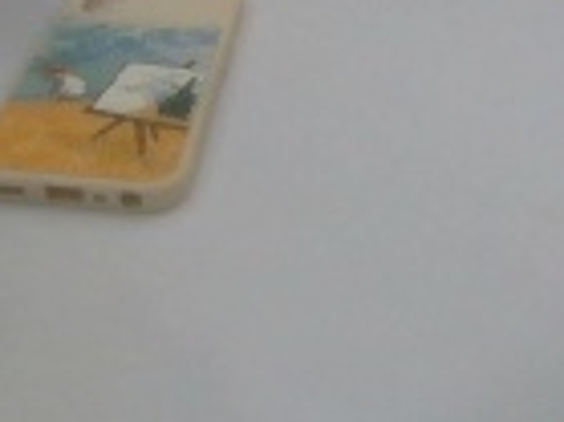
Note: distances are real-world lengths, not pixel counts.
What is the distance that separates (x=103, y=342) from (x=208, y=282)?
0.126 ft

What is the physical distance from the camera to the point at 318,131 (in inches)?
13.66

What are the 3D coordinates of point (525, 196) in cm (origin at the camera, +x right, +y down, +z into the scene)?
(8.9, -0.6, 32.0)

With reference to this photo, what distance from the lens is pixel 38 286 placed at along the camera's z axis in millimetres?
276

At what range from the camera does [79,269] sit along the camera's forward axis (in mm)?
282

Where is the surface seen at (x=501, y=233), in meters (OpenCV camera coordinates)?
(0.075, 0.007, 0.304)

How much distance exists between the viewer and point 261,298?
27.6 cm

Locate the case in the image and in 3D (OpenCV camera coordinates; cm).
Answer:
(107, 91), at (-6.8, -4.7, 34.2)

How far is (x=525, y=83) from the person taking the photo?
381mm

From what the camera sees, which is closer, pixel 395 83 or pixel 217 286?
pixel 217 286

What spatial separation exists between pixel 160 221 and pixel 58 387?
73mm

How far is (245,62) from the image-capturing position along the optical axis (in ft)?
1.263

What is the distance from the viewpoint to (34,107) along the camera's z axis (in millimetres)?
332

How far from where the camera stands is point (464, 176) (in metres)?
0.327

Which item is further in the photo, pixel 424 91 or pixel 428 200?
pixel 424 91

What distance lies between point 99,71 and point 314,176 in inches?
3.93

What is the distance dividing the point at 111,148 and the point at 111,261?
0.159 ft

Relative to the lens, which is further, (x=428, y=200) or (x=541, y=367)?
(x=428, y=200)
